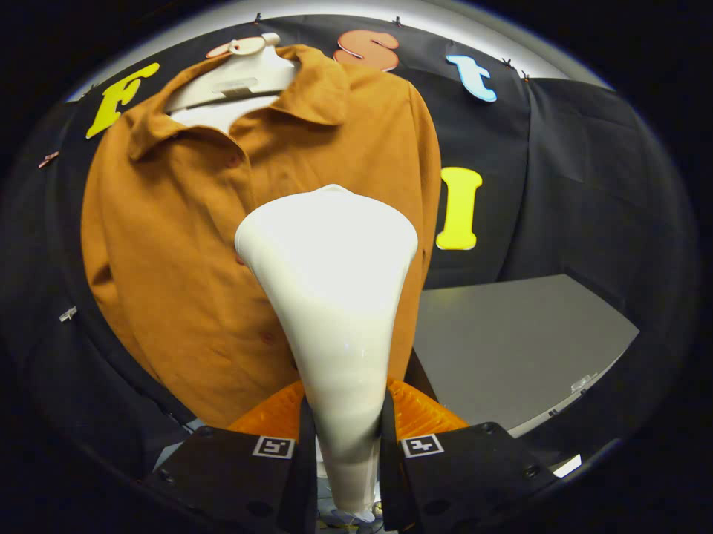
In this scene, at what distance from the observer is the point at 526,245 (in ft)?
2.64

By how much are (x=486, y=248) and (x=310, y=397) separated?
90.7 centimetres

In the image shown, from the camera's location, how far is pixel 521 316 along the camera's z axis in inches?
12.75

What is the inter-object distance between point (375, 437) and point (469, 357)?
8.58 inches

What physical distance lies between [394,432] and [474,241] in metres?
0.86

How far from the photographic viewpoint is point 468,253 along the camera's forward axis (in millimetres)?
818

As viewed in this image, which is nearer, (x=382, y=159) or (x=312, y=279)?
(x=312, y=279)

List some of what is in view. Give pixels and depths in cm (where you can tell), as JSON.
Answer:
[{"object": "flat grey table", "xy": [515, 348], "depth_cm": 26.1}, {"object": "small black-and-white square marker", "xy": [273, 447], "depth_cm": 5.5}, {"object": "black cloth wall", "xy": [582, 170]}, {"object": "glossy cream-white garment steamer", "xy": [333, 297], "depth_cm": 9.7}, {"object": "plain rust-orange shirt", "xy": [180, 245], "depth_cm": 17.6}, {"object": "white mannequin form", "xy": [236, 81]}]

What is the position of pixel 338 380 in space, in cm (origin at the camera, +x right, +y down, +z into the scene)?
(-0.7, 5.5, 9.2)

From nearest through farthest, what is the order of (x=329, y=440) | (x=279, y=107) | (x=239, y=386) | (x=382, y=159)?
(x=329, y=440)
(x=279, y=107)
(x=382, y=159)
(x=239, y=386)

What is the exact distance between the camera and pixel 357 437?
0.283 feet

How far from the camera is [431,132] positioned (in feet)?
0.68

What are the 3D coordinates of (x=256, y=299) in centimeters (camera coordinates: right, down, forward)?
(-9.0, 3.3, 20.5)

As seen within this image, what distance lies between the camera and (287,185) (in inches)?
7.29

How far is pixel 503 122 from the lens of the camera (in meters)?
0.61

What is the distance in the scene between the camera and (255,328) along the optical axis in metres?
0.21

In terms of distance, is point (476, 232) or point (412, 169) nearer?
point (412, 169)

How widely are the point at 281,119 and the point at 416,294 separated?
226mm
